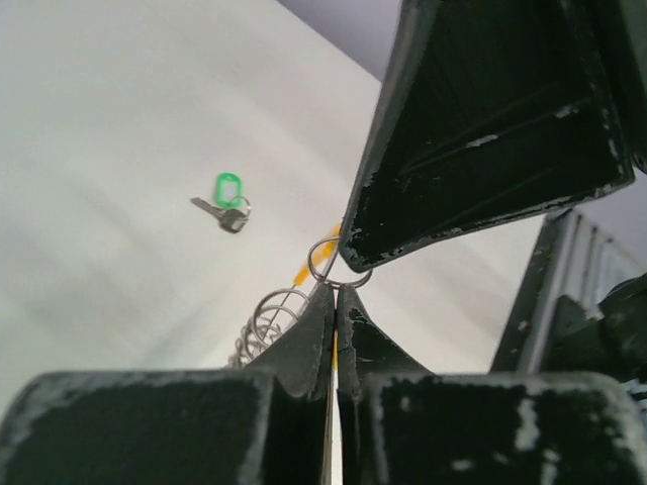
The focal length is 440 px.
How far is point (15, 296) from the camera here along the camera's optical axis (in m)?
0.300

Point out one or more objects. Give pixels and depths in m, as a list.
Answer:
- green-headed key [225, 201]: 0.413 m

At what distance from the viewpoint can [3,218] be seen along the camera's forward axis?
32.8 centimetres

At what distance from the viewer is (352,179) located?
1.671 ft

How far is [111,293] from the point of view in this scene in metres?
0.326

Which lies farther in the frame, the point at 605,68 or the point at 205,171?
the point at 205,171

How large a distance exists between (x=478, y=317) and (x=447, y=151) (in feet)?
1.262

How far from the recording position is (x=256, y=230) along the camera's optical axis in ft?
1.347

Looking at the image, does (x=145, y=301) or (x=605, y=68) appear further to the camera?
(x=145, y=301)

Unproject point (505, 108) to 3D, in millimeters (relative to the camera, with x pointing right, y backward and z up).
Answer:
(45, -104, 33)

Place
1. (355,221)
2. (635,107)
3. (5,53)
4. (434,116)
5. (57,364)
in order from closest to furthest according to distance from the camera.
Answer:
1. (635,107)
2. (434,116)
3. (355,221)
4. (57,364)
5. (5,53)

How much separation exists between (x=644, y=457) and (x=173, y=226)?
38.3cm

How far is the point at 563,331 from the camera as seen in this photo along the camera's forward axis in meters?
0.474

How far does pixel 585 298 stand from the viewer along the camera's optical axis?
54.9cm

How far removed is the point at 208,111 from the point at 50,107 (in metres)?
0.147

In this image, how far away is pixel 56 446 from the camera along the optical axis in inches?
1.23

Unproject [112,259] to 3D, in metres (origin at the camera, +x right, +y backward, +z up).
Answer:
(-0.162, -0.341, -0.013)

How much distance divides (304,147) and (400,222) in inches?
15.75
